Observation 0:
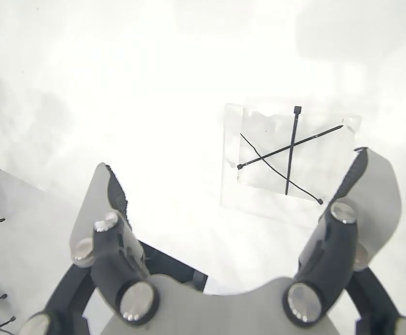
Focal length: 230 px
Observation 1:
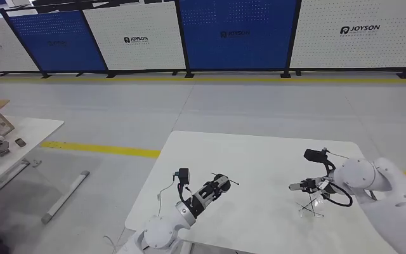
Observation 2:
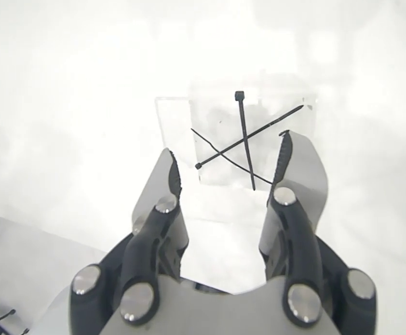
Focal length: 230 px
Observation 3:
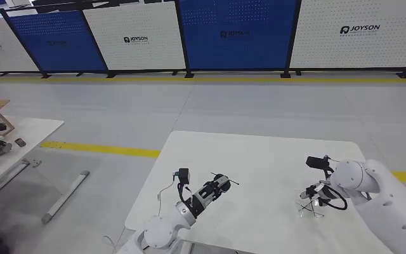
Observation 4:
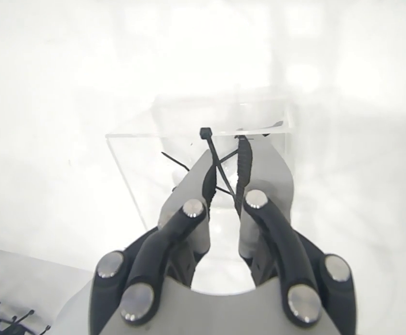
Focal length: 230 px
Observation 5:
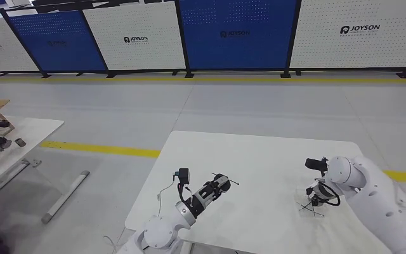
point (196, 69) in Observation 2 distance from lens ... 154 mm
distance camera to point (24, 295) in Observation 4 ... 2996 mm
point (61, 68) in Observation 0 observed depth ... 280 mm
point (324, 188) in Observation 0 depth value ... 186 mm
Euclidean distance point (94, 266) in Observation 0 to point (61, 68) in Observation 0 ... 289 mm
